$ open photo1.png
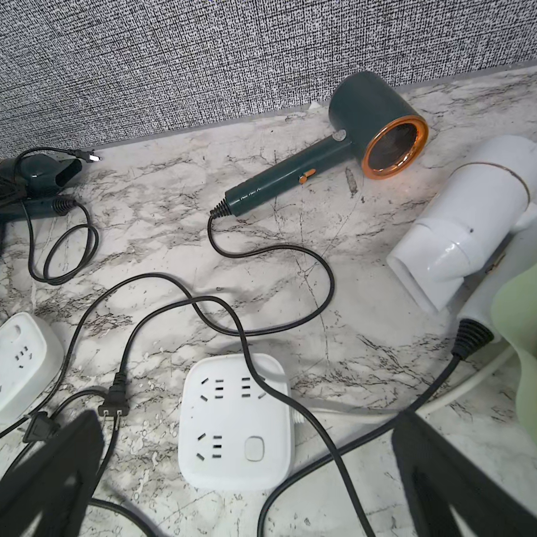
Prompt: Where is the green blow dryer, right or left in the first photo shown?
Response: Right.

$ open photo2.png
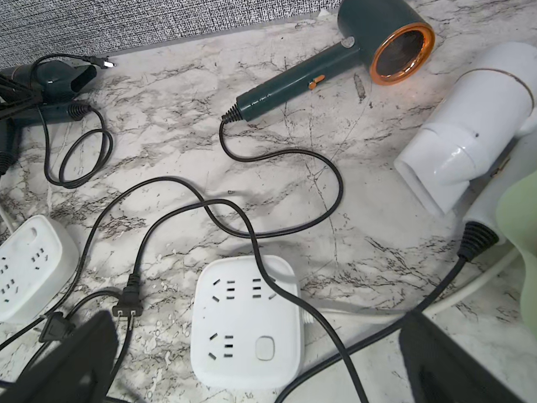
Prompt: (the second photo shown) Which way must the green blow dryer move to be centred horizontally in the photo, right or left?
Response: Left.

